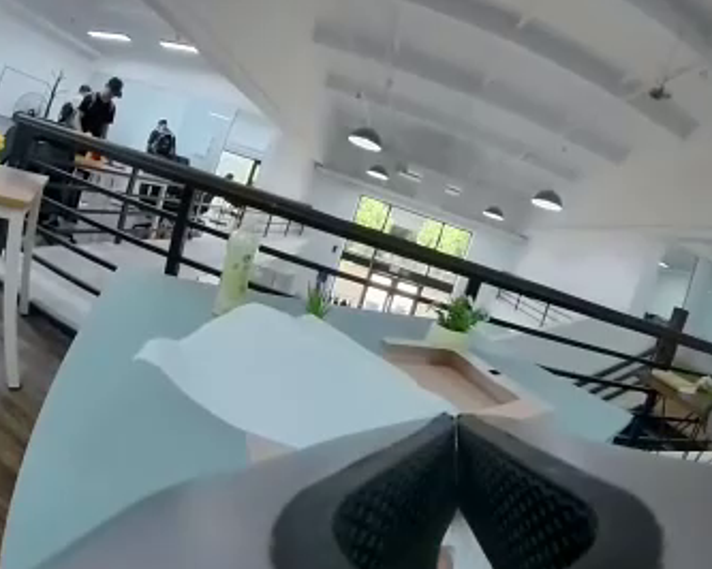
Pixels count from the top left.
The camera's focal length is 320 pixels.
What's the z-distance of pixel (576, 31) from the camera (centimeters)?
240.1 centimeters.

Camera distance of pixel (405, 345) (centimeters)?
71.8 centimeters.

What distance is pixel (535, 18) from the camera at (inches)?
100.9 inches.

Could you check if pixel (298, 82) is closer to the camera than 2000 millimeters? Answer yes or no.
No.

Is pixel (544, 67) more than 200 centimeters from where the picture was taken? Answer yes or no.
Yes.

